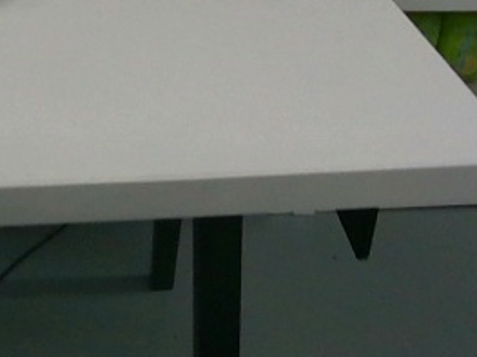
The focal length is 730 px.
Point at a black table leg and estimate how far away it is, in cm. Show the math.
Position in the image: (214, 348)
Edge pixels: (193, 355), (238, 355)
Size in the image = 238 - 193 = 45 px
Actual size ≈ 3.9 cm
Distance = focal length · actual size / size in the image = 730 · 3.9 / 45 = 63.3 cm
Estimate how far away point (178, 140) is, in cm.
30.4
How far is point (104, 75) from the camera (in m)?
0.35
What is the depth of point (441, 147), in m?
0.30
